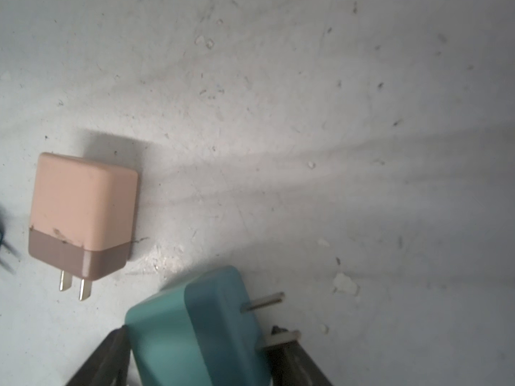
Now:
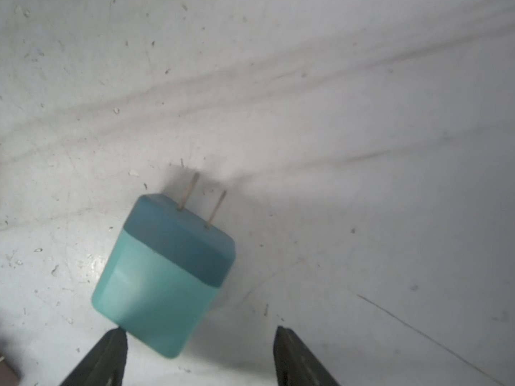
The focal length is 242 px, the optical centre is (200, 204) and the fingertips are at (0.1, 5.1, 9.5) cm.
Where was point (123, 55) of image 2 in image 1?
[332, 97]
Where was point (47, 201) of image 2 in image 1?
[205, 253]
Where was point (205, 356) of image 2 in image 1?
out of view
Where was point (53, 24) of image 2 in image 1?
[240, 57]
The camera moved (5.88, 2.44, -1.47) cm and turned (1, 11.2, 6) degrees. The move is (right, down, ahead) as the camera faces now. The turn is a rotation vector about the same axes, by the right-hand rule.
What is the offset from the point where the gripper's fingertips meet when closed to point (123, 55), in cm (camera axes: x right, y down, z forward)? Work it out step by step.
Match in image 1: (332, 97)
Lens distortion: small
Corrected for the turn = (332, 97) rotated by (-1, -11.2, -6) degrees = (265, 100)
Shift in x = 265 - 123 = 142 px
Pixels from centre = 265 - 200 = 65 px
Depth = (focal length · move right - pixels from centre · move ahead) / shift = (242 · 5.88 - 65 · (-1.47)) / 142 = (1422.96 - (-95.55)) / 142 = 1518.51 / 142 = 10.7 cm
Right of the camera ≈ -3.4 cm
Down from the camera ≈ -6.2 cm
Offset = (right, down, depth) - fingertips = (-3.4, -6.2, 10.7) - (0.1, 5.1, 9.5) = (-3.5, -11.3, 1.2) cm
Between the fingers? no
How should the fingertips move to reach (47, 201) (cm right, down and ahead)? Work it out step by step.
Match in image 1: (205, 253)
Lens distortion: small
Corrected for the turn = (205, 253) rotated by (-1, -11.2, -6) degrees = (163, 260)
Shift in x = 163 - 47 = 116 px
Pixels from centre = 163 - 200 = -37 px
Depth = (focal length · move right - pixels from centre · move ahead) / shift = (242 · 5.88 - (-37) · (-1.47)) / 116 = (1422.96 - 54.39) / 116 = 1368.57 / 116 = 11.8 cm
Right of the camera = (x - centre x) · depth / focal length = (47 - 200) · 11.8 / 242 = -7.5 cm
Down from the camera = (y - centre y) · depth / focal length = (201 - 204) · 11.8 / 242 = -0.1 cm
Offset = (right, down, depth) - fingertips = (-7.5, -0.1, 11.8) - (0.1, 5.1, 9.5) = (-7.6, -5.2, 2.3) cm
Between the fingers? no
